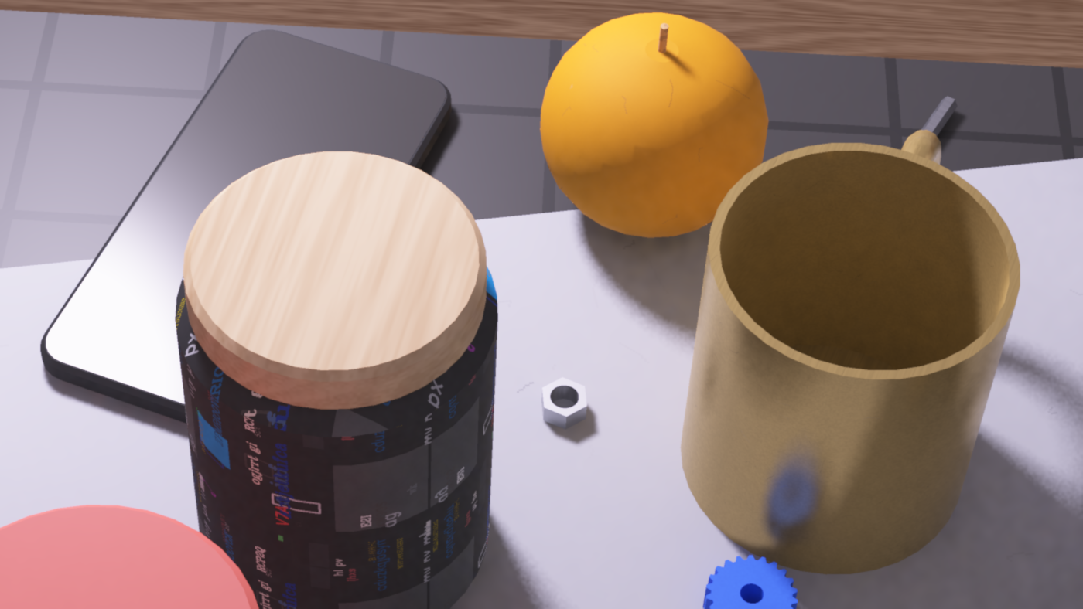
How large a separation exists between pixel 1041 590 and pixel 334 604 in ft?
0.672

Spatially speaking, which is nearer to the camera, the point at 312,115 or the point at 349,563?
the point at 349,563

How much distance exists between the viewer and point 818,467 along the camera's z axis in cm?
68.3

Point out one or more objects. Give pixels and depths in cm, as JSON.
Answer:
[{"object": "mug", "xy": [849, 299], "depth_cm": 75.2}, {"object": "jar", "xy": [340, 382], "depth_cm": 60.5}]

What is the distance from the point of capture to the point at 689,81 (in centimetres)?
75.6

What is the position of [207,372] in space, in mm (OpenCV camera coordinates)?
(-83, 17, 625)

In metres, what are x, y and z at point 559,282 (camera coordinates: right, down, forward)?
(0.006, -0.007, 0.787)

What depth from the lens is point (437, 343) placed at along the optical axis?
2.009 ft

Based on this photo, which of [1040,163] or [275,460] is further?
[1040,163]

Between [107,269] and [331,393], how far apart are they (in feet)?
0.612

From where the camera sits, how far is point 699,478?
72.7 cm

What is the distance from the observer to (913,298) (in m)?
0.739

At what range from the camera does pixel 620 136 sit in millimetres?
754

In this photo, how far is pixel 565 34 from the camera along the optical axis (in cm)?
207.7

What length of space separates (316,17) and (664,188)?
1353 mm

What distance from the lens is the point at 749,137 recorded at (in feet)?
2.513

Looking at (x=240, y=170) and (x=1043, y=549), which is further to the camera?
(x=240, y=170)

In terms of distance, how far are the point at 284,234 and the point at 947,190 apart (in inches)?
7.55
